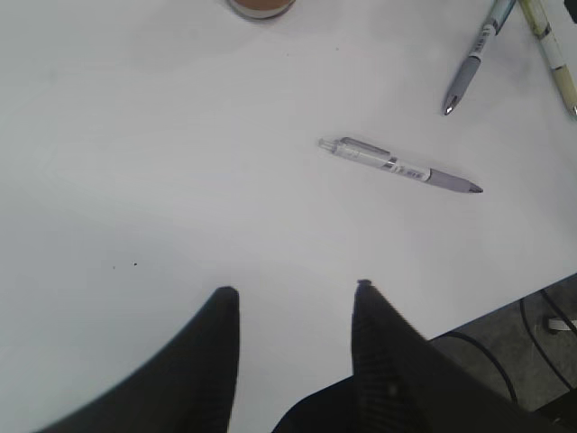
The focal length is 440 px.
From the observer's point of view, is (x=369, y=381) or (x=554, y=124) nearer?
(x=369, y=381)

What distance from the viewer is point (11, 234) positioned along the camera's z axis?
0.886ft

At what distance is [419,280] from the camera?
35.9cm

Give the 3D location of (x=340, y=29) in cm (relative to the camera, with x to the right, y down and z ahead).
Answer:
(4.0, -13.3, 34.4)

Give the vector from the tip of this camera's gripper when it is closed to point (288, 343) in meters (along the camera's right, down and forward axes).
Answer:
(-0.003, 0.070, 0.201)

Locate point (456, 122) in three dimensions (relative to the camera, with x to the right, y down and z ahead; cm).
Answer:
(14.1, -6.7, 37.6)

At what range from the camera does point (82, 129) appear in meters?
0.285

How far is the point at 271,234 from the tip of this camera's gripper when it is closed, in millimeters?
201

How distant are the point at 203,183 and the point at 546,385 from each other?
141.0cm

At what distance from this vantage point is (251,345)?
313 mm

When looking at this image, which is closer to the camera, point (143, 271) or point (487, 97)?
point (143, 271)

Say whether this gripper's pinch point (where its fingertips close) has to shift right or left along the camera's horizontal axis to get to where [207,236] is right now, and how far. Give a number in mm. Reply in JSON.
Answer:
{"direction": "left", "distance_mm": 58}

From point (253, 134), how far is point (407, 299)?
0.178m

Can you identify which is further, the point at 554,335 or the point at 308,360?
the point at 554,335

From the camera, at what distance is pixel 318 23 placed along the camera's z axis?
339 millimetres

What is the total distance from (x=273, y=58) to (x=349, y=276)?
17.3cm

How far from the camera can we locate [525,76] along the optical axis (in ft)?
1.316

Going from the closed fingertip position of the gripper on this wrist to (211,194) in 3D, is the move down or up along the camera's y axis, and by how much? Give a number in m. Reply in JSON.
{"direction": "up", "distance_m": 0.037}

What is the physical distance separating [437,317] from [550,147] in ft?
0.626

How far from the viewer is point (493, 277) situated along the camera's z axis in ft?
1.258

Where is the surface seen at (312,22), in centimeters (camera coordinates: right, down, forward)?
(1.8, -13.6, 33.7)

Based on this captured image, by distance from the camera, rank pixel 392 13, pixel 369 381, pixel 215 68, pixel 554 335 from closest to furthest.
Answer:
pixel 369 381
pixel 215 68
pixel 392 13
pixel 554 335

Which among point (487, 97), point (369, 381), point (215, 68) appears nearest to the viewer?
point (369, 381)

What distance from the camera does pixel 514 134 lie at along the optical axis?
1.298ft

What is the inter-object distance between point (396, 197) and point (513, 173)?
0.395 feet

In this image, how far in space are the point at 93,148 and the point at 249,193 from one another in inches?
4.16

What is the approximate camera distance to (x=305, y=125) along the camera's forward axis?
13.10 inches
